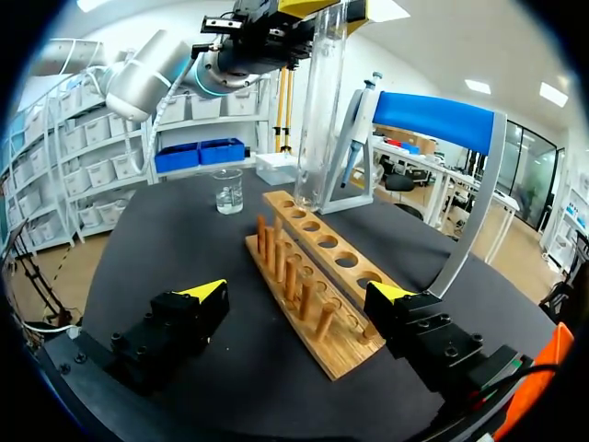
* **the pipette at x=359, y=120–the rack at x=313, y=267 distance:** 24.7 cm
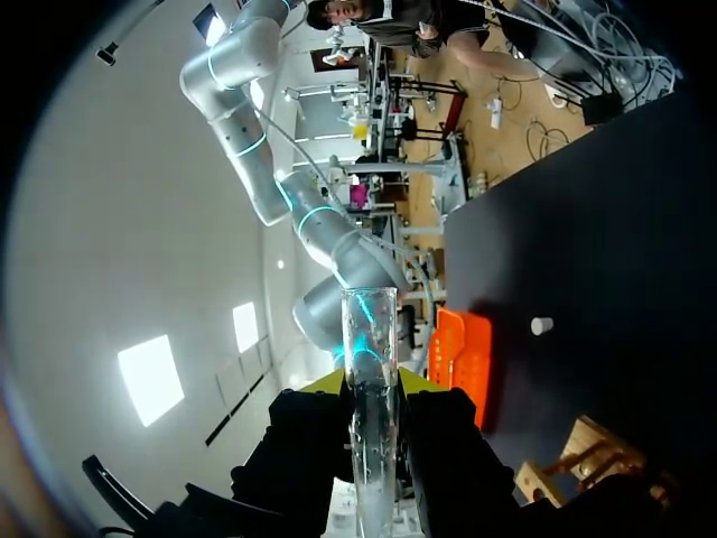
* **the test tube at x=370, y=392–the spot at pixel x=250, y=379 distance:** 343.5 cm
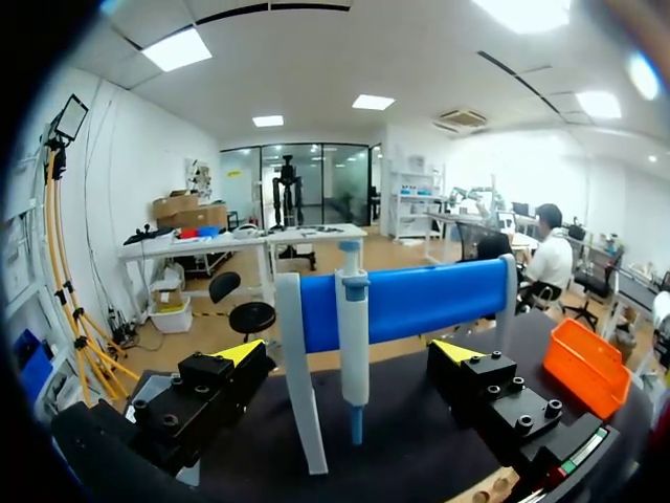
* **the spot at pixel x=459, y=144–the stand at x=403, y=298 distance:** 571.5 cm
